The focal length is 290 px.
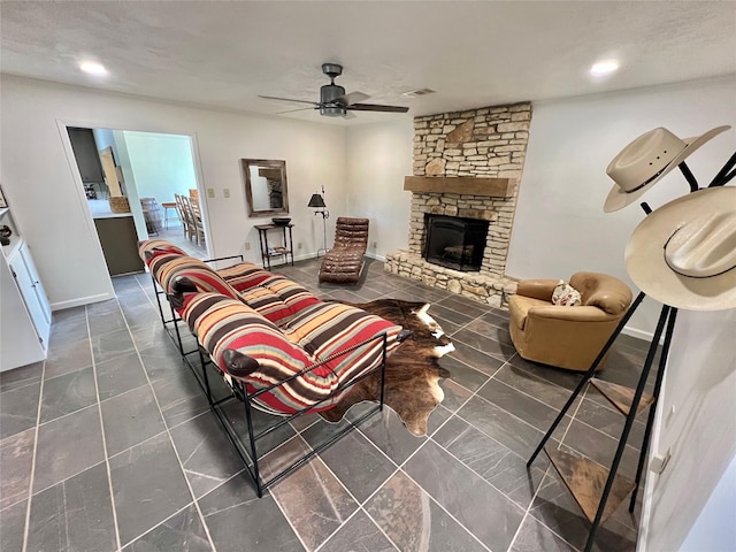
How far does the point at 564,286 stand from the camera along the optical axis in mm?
2625

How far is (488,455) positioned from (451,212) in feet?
10.8

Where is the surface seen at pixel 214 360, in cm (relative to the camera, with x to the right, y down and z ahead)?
(-63, 35, 119)

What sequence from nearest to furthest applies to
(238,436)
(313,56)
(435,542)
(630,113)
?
(435,542)
(238,436)
(313,56)
(630,113)

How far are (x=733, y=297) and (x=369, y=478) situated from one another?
159 cm

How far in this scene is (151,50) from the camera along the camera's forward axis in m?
2.09

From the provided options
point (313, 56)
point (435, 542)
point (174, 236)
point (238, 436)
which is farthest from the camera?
point (174, 236)

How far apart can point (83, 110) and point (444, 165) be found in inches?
169

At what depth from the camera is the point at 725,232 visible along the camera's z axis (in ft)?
2.27

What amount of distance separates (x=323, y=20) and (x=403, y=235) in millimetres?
3643

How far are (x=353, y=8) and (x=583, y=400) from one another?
2.91 metres

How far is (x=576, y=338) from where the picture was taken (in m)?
2.28

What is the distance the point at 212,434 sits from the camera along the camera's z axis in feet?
5.91

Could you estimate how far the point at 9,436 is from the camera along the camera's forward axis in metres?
1.76

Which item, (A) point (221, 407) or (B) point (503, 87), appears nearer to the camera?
(A) point (221, 407)

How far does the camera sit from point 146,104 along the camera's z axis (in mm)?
3480

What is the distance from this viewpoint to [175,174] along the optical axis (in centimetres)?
816

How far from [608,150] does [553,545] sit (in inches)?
133

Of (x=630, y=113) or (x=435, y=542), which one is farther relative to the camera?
(x=630, y=113)

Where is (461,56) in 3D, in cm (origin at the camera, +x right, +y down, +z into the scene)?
(68, -159, 211)

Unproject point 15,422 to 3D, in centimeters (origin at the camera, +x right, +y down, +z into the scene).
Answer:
(-225, 94, 185)

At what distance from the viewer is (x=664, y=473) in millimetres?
1257

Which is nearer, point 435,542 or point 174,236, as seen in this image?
point 435,542
